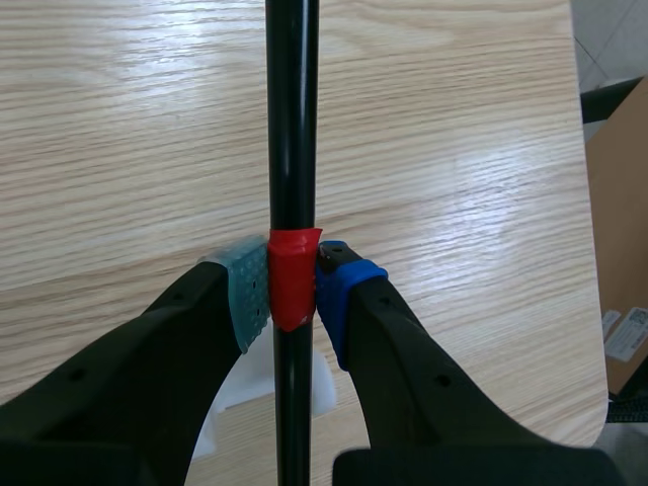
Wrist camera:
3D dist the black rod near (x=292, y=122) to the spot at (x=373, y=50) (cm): 14.1
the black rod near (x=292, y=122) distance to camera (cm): 9.2
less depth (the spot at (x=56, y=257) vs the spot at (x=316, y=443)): spot at (x=56, y=257)
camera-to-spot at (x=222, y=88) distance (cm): 18.7
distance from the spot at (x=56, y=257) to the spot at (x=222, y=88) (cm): 10.6
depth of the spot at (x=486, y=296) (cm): 24.5
